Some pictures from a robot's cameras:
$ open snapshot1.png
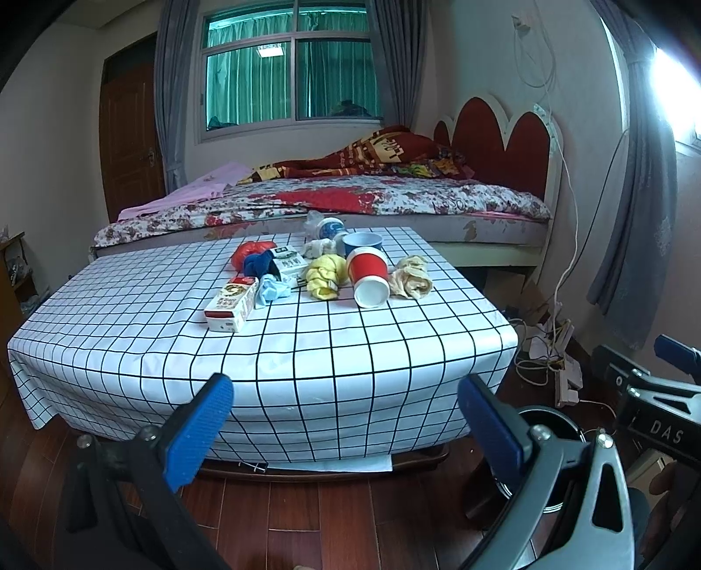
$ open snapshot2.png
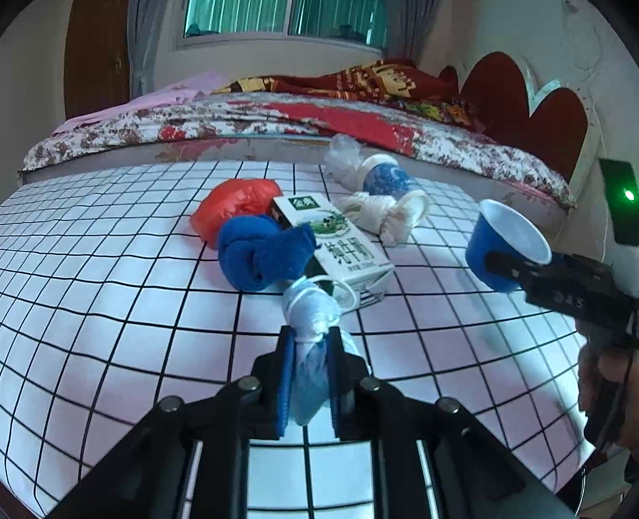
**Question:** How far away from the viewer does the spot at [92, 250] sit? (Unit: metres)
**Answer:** ~0.202 m

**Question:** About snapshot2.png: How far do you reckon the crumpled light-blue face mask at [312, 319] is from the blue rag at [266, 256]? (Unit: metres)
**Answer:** ~0.062 m

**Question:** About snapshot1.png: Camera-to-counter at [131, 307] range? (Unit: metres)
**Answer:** ~0.415 m

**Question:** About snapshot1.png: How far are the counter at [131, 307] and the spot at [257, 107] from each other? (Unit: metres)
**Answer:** ~2.163 m

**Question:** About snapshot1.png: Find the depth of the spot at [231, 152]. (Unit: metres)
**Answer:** ~1.879 m

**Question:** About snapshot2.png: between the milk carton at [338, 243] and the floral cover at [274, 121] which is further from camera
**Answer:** the floral cover

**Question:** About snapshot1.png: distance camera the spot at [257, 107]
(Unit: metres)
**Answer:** ~1.780 m

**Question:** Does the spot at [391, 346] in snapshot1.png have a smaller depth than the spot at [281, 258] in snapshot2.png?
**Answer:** nope

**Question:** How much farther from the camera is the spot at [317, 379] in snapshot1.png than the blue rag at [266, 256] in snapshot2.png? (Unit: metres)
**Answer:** 0.142 m

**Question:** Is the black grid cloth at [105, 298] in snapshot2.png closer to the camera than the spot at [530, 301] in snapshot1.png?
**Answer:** yep

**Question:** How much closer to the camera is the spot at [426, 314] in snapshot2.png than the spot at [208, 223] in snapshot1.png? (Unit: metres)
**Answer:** 0.562 m

